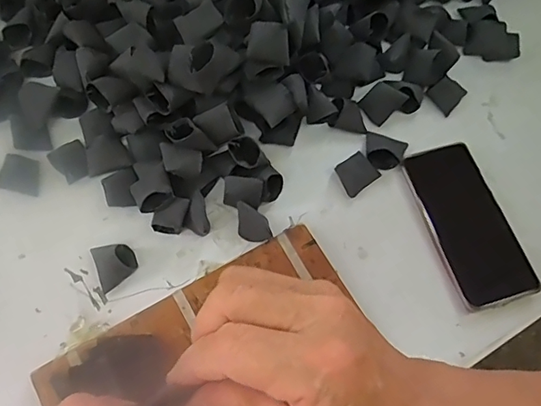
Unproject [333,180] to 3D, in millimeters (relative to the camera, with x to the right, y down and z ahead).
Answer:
(63, -22, 495)

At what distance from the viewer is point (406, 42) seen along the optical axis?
1.780 feet

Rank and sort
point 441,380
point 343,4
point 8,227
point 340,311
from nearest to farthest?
point 340,311, point 441,380, point 8,227, point 343,4

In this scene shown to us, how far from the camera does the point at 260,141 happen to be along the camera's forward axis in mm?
507

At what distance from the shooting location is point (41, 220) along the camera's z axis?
1.491 ft

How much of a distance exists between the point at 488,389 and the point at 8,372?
1.219 feet

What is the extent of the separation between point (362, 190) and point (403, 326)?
0.136m

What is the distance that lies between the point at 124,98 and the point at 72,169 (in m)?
0.087

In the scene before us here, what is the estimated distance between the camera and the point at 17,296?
1.400ft

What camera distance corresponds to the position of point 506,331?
0.459 meters

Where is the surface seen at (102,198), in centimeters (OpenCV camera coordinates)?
(-16.5, -0.4, 46.1)

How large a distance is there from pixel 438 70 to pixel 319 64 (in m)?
0.138

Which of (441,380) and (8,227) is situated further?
(8,227)

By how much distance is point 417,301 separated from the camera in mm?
467

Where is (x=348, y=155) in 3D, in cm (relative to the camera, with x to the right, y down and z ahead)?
(7.9, -4.8, 49.9)

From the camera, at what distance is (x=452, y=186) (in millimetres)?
501

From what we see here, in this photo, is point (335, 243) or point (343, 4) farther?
point (343, 4)

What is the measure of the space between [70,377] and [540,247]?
444 millimetres

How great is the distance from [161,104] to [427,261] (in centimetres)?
29.3

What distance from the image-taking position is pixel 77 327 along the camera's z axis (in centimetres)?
41.8

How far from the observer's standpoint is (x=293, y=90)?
0.472 m

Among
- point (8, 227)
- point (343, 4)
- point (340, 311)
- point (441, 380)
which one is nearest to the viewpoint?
point (340, 311)

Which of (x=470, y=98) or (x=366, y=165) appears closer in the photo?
(x=366, y=165)
